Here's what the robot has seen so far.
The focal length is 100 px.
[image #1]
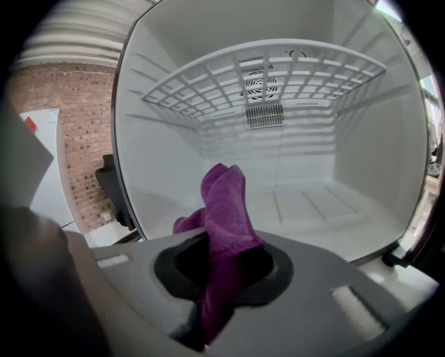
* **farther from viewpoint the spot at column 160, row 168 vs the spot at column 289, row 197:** the spot at column 289, row 197
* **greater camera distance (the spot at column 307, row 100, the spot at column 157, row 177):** the spot at column 307, row 100
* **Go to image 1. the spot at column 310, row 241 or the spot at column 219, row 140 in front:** the spot at column 310, row 241
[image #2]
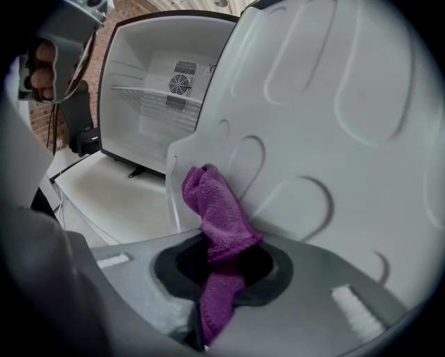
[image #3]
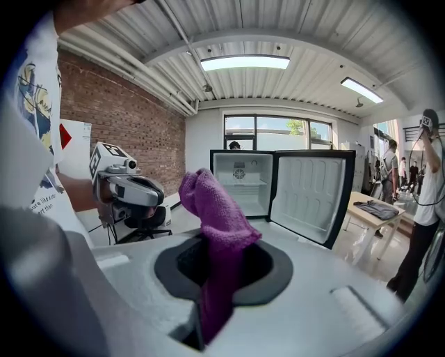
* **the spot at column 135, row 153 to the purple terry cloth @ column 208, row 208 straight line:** 1.897 m
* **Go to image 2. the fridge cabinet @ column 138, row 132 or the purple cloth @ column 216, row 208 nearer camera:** the purple cloth
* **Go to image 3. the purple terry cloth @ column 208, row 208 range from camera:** 0.096 m
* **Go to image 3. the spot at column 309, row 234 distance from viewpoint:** 0.390 m
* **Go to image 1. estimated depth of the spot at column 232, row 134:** 0.248 m
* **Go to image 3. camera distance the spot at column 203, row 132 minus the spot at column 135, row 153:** 1.486 m
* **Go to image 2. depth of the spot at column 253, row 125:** 0.085 m
